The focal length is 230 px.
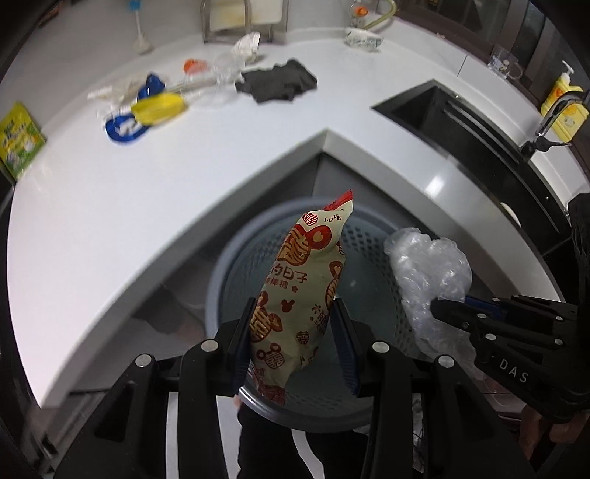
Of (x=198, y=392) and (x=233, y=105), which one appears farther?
(x=233, y=105)

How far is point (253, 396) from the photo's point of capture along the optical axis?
6.94 inches

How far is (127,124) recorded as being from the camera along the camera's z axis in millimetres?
218

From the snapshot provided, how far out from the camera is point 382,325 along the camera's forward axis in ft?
1.106

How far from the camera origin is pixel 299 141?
218mm

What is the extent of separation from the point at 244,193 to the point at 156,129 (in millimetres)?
168

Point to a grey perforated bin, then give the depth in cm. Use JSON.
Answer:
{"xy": [372, 258], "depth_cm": 32.4}

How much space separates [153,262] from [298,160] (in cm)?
17.9

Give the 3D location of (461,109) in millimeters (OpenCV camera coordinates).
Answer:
(442, -364, 393)

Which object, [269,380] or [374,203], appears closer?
[269,380]

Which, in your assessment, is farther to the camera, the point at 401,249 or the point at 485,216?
the point at 485,216

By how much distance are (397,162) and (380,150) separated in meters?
0.023

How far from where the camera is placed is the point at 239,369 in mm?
76

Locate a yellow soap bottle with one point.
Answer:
(574, 122)

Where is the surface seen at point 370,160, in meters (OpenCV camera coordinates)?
(0.083, -0.096, 0.227)

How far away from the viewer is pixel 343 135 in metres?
0.230

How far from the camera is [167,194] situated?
179mm

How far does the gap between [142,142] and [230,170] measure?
144 millimetres

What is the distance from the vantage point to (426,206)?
213 millimetres
